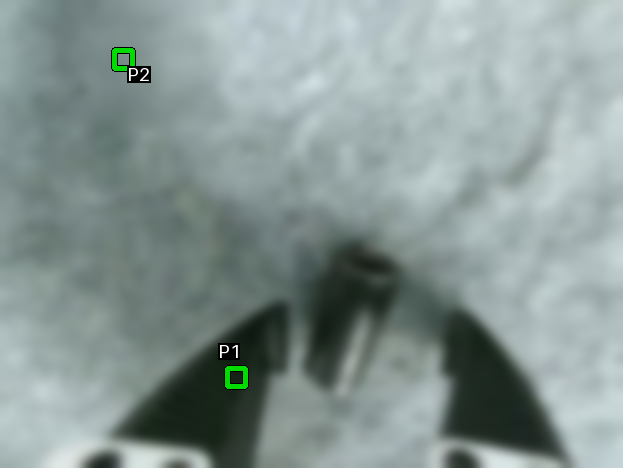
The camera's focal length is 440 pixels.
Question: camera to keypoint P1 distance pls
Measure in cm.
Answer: 9.4cm

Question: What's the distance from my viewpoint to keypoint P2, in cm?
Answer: 11.4cm

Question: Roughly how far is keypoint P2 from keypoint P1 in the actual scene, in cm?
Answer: 8.5cm

